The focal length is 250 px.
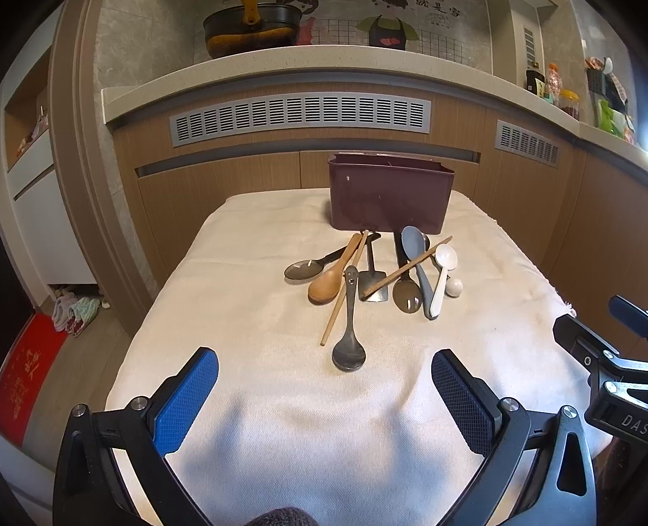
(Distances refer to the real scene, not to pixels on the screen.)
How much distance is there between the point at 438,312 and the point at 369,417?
126 mm

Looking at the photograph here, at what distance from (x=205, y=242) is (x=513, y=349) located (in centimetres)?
43.1

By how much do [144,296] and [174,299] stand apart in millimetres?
506

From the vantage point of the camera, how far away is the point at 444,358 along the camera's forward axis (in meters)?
0.095

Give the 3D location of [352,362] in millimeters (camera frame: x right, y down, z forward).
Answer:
(23, 81, 193)

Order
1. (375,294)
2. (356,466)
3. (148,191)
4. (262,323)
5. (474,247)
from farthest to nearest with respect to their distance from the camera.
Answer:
(148,191)
(474,247)
(375,294)
(262,323)
(356,466)

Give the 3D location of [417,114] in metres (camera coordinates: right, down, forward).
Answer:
(0.201, -0.322, 0.450)

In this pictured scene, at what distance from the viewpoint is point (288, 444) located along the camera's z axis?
139mm

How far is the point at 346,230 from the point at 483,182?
0.430 m

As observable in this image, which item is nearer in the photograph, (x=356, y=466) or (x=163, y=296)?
(x=356, y=466)

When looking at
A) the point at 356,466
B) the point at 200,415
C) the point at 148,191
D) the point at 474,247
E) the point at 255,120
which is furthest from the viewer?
the point at 148,191

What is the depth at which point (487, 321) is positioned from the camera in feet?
0.715

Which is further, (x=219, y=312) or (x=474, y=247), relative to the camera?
(x=474, y=247)

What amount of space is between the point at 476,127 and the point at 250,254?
568 mm

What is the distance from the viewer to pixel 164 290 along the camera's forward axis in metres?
0.278

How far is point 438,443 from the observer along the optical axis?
0.130 metres

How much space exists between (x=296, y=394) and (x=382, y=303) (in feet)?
0.419

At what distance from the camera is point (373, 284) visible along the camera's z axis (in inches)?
10.57

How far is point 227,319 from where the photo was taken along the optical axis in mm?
237

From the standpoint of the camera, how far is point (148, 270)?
2.106 feet

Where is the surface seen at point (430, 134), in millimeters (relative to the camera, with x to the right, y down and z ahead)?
(235, -289, 474)

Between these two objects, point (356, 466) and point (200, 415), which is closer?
point (356, 466)

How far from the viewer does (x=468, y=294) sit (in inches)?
9.98
